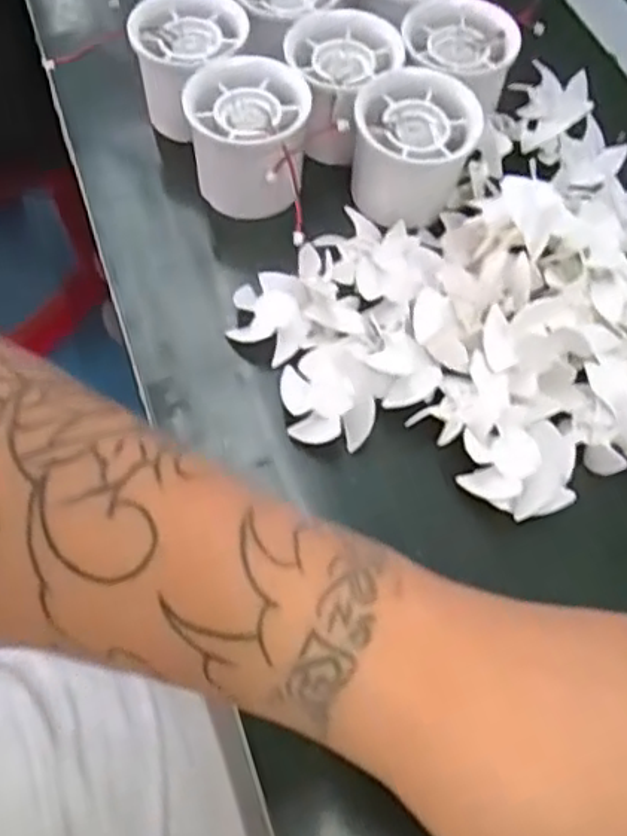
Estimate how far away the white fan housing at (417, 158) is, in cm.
38.3
